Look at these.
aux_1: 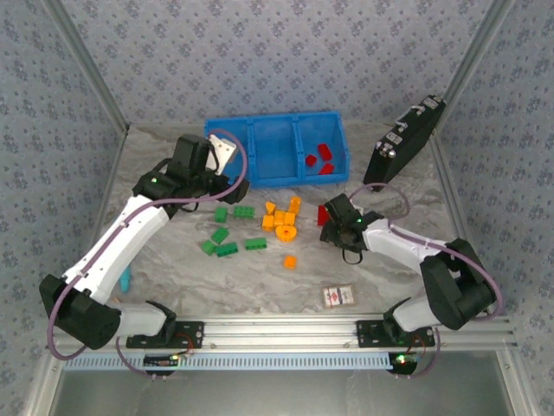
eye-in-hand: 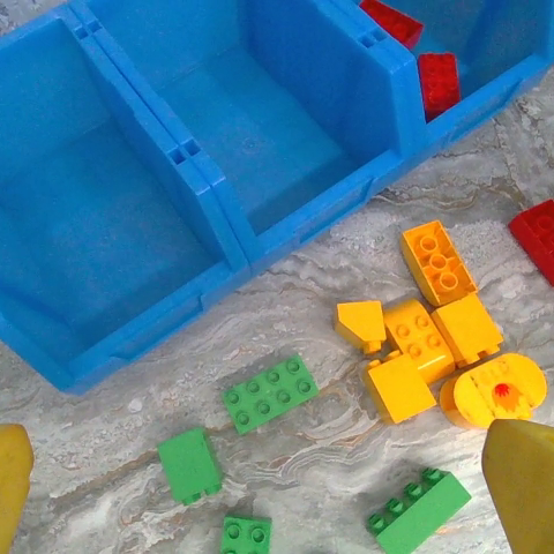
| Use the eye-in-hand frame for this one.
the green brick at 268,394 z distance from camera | 32 cm |
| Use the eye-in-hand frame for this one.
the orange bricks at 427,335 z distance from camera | 33 cm |
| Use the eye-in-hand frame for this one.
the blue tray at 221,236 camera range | 30 cm |
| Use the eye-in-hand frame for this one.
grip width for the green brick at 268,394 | 3 cm |
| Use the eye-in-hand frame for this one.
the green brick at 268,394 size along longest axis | 6 cm |
